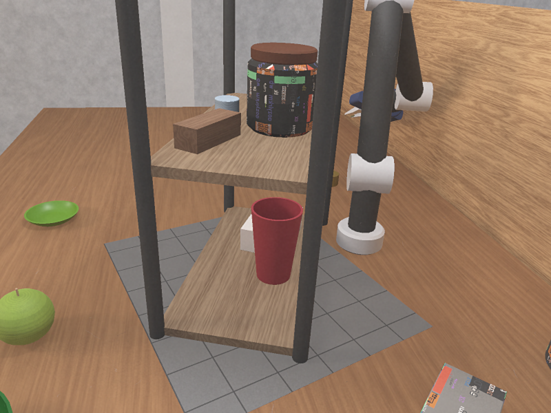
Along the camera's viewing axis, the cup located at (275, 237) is 60.1 cm out.
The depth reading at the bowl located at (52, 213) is 82.1 cm.
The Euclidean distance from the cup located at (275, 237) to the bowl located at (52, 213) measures 46.4 cm.
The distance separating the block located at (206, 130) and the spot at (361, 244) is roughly 35.5 cm.
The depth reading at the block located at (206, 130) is 49.8 cm.
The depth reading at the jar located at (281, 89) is 52.8 cm.
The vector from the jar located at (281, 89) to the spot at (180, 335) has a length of 32.4 cm.
